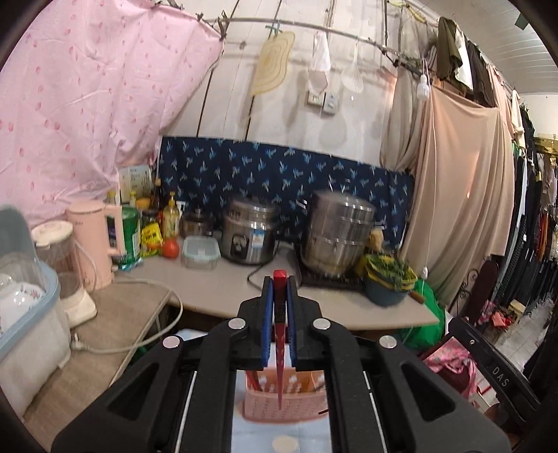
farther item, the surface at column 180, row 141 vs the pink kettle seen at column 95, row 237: the surface at column 180, row 141
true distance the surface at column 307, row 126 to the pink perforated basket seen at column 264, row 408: 1234 millimetres
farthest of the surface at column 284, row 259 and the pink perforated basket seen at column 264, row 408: the surface at column 284, row 259
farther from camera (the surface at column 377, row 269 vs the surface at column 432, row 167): the surface at column 432, row 167
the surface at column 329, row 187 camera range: 1100 millimetres
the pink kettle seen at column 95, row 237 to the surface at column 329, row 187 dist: 1051 millimetres
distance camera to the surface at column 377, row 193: 1109 millimetres
